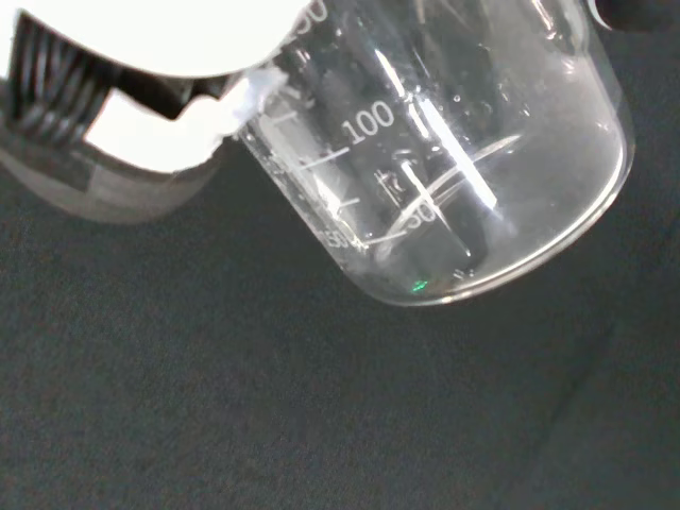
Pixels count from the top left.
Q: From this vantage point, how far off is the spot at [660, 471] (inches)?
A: 13.5
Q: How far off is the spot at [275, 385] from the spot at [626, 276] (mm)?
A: 178
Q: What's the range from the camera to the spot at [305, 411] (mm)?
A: 281
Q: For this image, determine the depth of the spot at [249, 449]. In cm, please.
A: 27.6
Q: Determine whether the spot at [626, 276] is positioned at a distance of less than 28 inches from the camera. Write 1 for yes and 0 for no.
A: 1
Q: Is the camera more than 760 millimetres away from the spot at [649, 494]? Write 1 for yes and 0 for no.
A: 0
